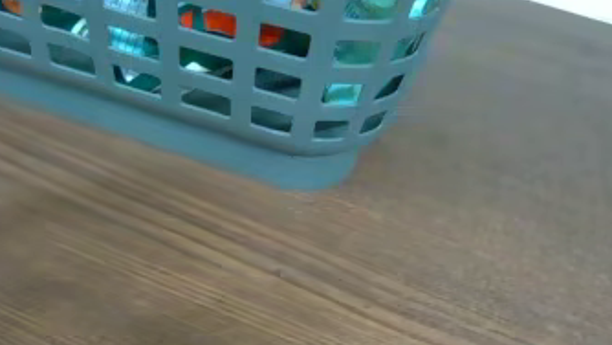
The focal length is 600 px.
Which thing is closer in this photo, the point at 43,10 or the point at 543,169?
the point at 43,10

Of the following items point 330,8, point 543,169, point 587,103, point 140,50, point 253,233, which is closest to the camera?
point 330,8

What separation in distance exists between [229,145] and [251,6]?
97 mm

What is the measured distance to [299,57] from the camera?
252 millimetres

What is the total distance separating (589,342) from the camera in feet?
0.953

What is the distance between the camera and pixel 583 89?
0.471m

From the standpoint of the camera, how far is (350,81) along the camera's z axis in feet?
0.860

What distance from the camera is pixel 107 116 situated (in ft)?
1.082

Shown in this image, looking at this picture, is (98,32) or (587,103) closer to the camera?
(98,32)

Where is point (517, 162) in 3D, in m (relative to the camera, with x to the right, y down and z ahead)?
(0.134, -0.006, 0.387)

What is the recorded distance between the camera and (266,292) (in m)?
0.279

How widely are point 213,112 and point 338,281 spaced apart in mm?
103

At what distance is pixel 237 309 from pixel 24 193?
0.127 meters

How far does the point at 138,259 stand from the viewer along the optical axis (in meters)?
0.280

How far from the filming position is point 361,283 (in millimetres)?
293

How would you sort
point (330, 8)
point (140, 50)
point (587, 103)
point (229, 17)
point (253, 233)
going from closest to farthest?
point (330, 8), point (229, 17), point (140, 50), point (253, 233), point (587, 103)

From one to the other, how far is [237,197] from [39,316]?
117 mm

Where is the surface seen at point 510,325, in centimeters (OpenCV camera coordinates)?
(9.8, 7.4, 28.9)

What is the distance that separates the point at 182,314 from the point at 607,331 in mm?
208

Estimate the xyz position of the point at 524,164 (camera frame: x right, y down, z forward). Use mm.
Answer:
(139, -5, 388)

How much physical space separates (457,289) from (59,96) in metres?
0.239

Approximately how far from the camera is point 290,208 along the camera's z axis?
12.69 inches
